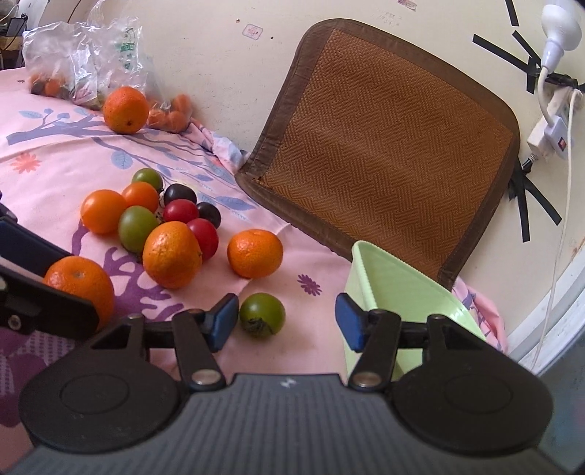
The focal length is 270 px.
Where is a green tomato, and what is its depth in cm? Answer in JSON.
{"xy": [263, 314], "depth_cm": 15.1}
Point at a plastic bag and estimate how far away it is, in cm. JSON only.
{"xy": [98, 63], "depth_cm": 30.6}
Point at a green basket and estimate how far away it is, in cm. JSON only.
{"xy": [380, 281], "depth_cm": 25.5}
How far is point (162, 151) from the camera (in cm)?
32.1
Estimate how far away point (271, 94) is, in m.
0.40
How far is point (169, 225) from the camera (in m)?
0.15
